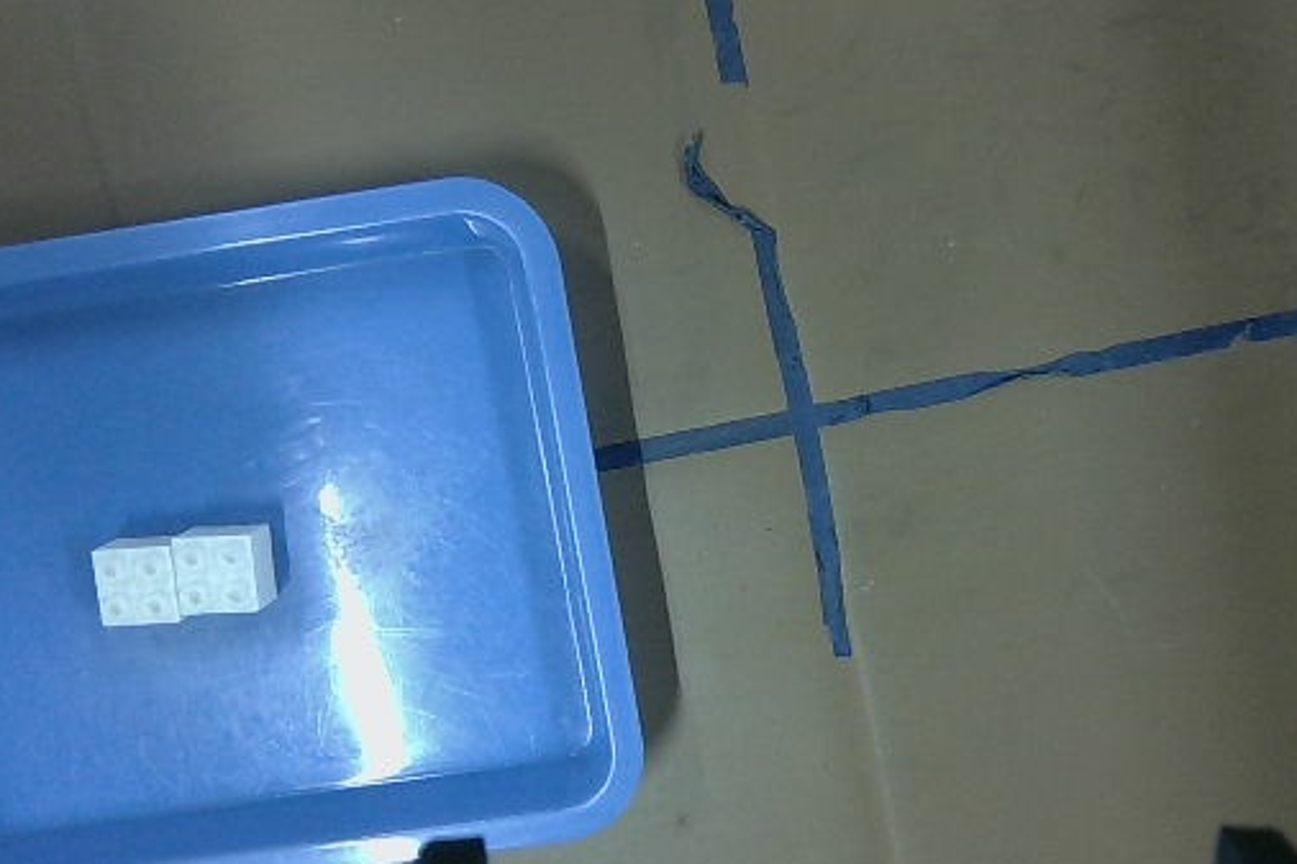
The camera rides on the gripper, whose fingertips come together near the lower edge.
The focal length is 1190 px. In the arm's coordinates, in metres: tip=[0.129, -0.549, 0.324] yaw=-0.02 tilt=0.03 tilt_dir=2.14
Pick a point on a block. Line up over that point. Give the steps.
Block: at (132, 567)
Going straight down, the gripper lands at: (800, 498)
Offset right in the image ≈ -0.267 m
Offset up in the image ≈ -0.018 m
Image right, in the arm's axes = (cos(yaw), sin(yaw)) = (cos(-0.02), sin(-0.02)) = (1.000, -0.020)
Image up, in the arm's axes = (-sin(yaw), cos(yaw)) = (0.020, 1.000)
Move = offset right × image right + offset up × image up = -0.267 × (1.000, -0.020) + (-0.018) × (0.020, 1.000) = (-0.267, -0.013) m
New position = tip + move = (0.129, -0.549) + (-0.267, -0.013) = (-0.138, -0.562) m
Length of the move = √((-0.267)² + (-0.013)²) = 0.267 m
Lined up before the move (within 0.02 m)? 0.267 ≥ 0.02, so no
